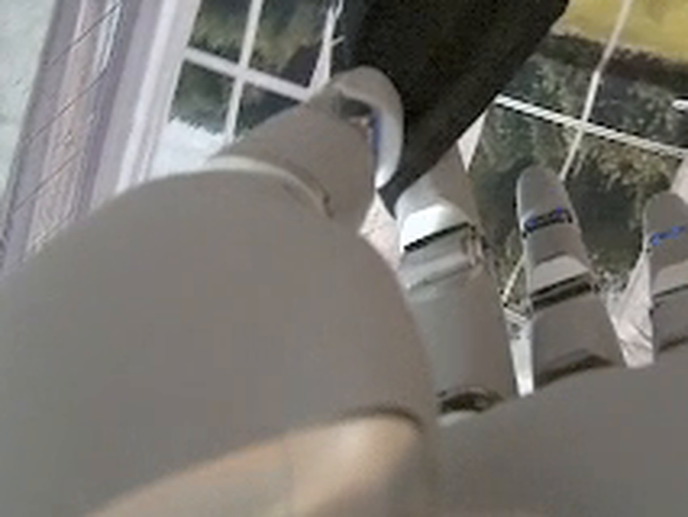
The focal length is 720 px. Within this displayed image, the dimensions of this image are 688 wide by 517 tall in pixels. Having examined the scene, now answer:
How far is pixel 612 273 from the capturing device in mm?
417

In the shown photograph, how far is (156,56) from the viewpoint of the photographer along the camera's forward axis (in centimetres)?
75.8

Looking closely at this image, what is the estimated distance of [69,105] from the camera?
0.821m

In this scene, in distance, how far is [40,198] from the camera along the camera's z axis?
0.854m

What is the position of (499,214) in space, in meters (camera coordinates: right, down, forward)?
(0.110, -0.028, 0.485)

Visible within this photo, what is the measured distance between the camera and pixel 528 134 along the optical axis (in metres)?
0.483

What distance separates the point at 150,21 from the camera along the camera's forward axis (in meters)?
0.763

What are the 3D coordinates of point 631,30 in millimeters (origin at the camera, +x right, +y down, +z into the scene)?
(194, -141, 448)

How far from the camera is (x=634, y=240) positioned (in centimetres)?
41.4

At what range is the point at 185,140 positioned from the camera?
28.81 inches

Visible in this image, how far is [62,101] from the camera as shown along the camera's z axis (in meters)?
0.829

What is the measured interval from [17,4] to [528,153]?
0.694 metres

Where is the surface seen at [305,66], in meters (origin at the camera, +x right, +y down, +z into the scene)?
(-0.029, -0.158, 0.643)
